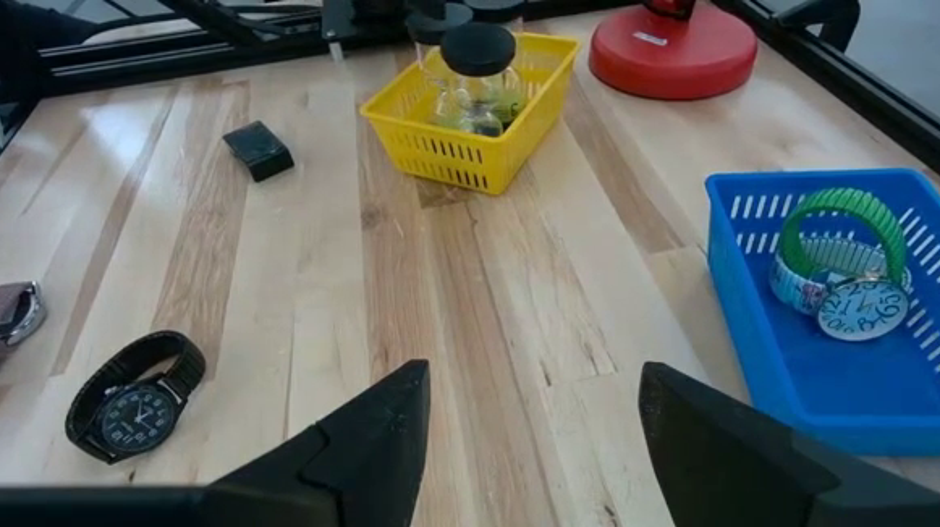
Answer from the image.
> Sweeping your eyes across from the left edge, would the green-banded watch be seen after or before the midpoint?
after
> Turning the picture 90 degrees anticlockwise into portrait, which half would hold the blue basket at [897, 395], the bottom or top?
top
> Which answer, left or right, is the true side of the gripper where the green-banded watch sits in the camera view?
right
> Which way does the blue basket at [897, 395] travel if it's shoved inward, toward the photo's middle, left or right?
left
